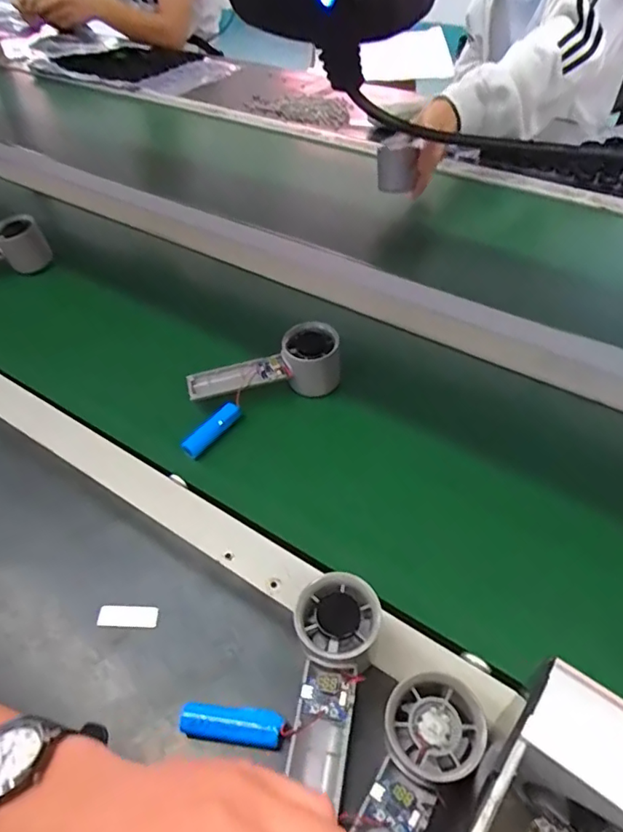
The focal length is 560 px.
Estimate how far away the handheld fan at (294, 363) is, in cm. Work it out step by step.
Edges: (186, 377), (341, 372)
Physical size ≈ 15.9 cm
Size in pixels = √((341 − 186)² + (377 − 372)²) = 155 px
Depth = focal length × physical size ÷ size in pixels = 560 × 15.9 ÷ 155 = 57.4 cm
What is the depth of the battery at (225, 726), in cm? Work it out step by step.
Edges: (179, 716), (284, 732)
Physical size ≈ 7.1 cm
Size in pixels = √((284 − 179)² + (732 − 716)²) = 106 px
Depth = focal length × physical size ÷ size in pixels = 560 × 7.1 ÷ 106 = 37.5 cm
